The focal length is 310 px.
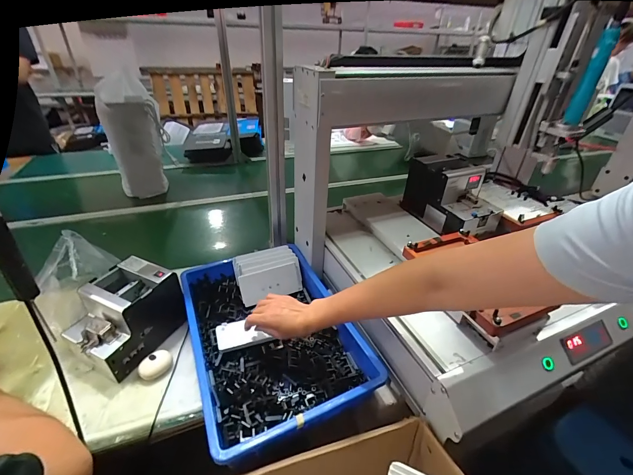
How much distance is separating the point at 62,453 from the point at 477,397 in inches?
22.94

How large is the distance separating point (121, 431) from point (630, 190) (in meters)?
0.721

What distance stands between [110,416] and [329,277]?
481 millimetres

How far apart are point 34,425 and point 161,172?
0.907 metres

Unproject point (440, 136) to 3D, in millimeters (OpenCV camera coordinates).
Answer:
(580, -475, 1443)

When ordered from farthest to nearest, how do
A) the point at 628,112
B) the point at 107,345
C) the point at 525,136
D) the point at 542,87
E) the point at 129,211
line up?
the point at 628,112 → the point at 129,211 → the point at 525,136 → the point at 542,87 → the point at 107,345

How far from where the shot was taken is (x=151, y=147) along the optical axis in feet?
3.663

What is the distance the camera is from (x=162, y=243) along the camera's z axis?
1.170m

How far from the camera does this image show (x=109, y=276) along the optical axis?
62.3 centimetres

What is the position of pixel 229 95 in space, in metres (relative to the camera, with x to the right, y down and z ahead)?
(-0.410, -0.671, 1.456)

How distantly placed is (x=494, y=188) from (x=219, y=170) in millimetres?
1126

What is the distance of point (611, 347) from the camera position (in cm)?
52.7

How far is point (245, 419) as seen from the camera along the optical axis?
0.486 m

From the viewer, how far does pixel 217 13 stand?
46.99 inches

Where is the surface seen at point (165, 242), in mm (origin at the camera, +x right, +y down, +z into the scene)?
(-575, 18, 1169)

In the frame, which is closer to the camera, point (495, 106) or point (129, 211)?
point (495, 106)

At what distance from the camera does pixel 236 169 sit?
1459 millimetres

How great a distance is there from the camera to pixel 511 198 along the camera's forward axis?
0.787 metres

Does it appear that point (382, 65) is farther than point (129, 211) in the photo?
No

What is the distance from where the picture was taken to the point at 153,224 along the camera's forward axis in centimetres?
112.6

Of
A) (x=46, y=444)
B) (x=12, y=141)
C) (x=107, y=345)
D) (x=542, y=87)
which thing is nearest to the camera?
(x=46, y=444)

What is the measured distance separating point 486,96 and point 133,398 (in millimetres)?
923

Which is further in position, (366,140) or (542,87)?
(366,140)
